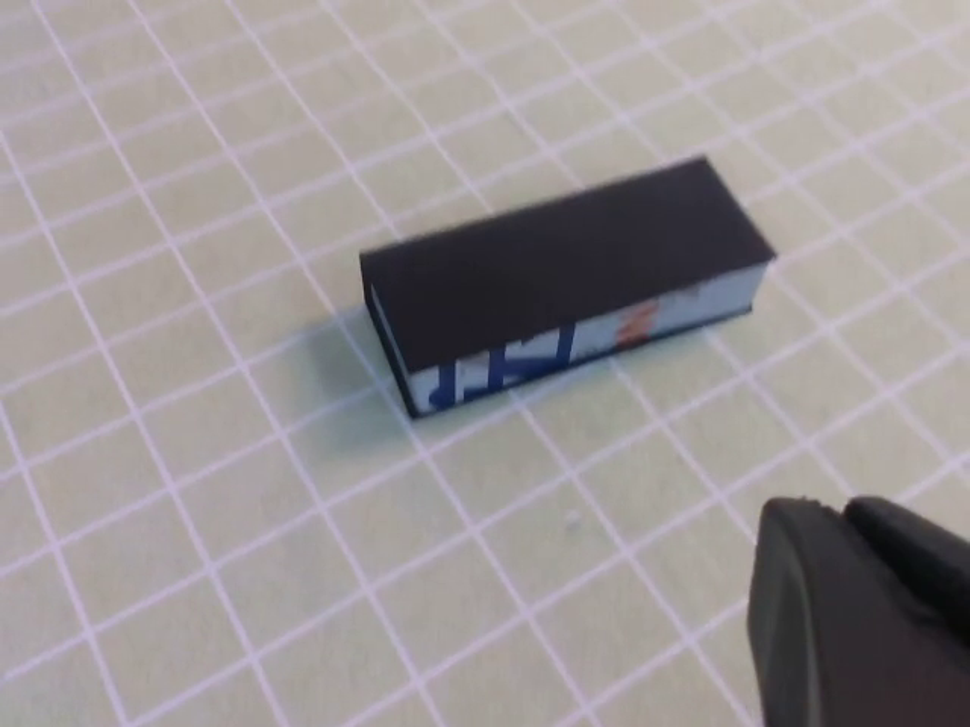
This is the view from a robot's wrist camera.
the black lid at column 470, row 288 estimated length (centimeters): 16.7
camera-to-black lid at column 470, row 288 distance (centimeters): 38.5
